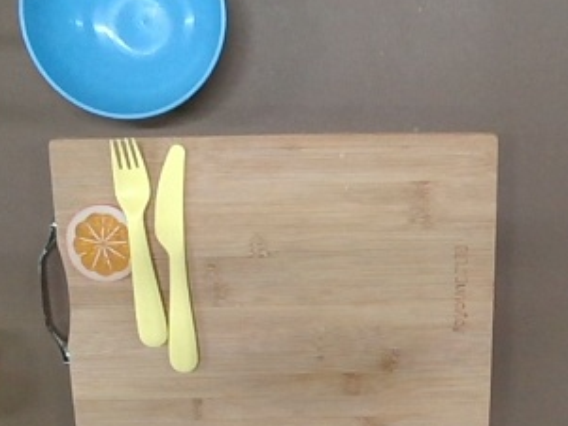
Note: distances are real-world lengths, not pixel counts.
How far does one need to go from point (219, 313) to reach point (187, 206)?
8.6 centimetres

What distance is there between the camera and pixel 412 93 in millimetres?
542

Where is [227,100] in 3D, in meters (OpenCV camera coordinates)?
(-0.041, -0.083, 0.552)

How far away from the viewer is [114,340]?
57.1cm

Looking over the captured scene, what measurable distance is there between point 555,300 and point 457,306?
0.268 ft

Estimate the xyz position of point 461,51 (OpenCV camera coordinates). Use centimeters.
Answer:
(13.1, -11.9, 53.5)

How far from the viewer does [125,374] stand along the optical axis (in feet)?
1.889

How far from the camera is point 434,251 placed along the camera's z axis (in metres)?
0.545

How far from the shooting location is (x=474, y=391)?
56.1 cm

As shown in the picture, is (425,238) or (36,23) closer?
(36,23)

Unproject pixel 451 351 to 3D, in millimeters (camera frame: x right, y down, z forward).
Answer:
(131, 108, 557)

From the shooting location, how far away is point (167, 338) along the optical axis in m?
0.565

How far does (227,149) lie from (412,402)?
0.242 metres

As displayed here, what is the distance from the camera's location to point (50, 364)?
592mm

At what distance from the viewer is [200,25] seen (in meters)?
0.520

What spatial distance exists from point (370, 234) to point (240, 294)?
0.358 feet

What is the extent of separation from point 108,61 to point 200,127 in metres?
0.079

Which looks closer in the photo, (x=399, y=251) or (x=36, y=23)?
(x=36, y=23)

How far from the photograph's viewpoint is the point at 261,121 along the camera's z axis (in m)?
0.552

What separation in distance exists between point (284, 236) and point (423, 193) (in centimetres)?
10.9
